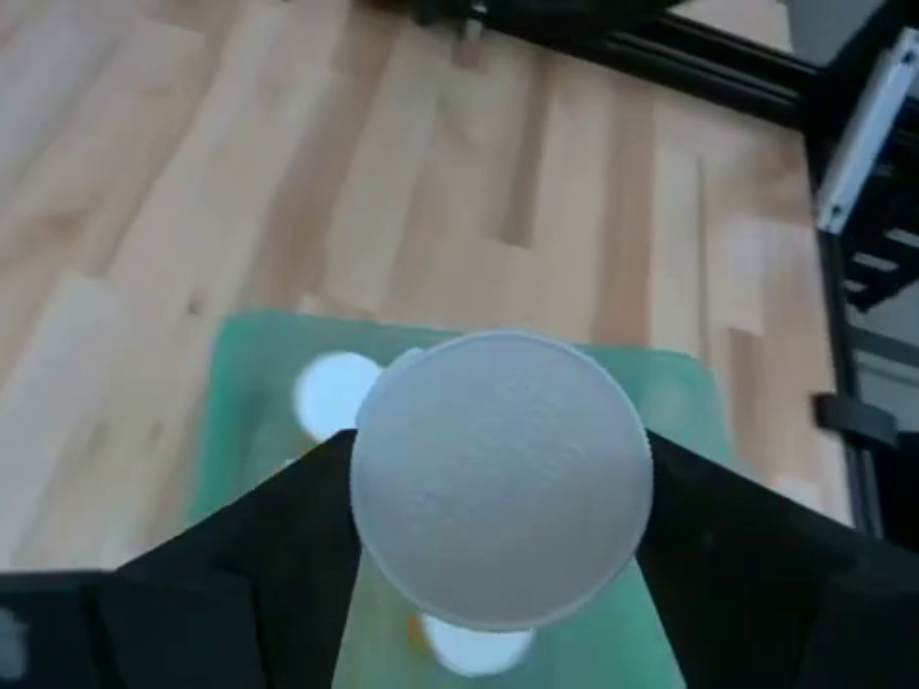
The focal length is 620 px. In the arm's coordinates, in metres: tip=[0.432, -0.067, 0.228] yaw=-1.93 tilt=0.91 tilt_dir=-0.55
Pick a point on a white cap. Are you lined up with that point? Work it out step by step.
White cap: pixel (500, 481)
Going straight down, the gripper lands at: (500, 459)
Error right in the image ≈ -0.005 m
Error up in the image ≈ -0.009 m
Image right, in the arm's axes = (cos(yaw), sin(yaw)) = (cos(-1.93), sin(-1.93)) = (-0.352, -0.936)
Image up, in the arm's axes = (-sin(yaw), cos(yaw)) = (0.936, -0.352)
Move = error right × image right + error up × image up = -0.005 × (-0.352, -0.936) + (-0.009) × (0.936, -0.352) = (-0.007, 0.008) m
Goal = tip + move = (0.432, -0.067) + (-0.007, 0.008) = (0.425, -0.059) m
Distance to move = √((-0.007)² + 0.008²) = 0.011 m
Lined up (within 0.02 m)? 0.011 < 0.02, so yes
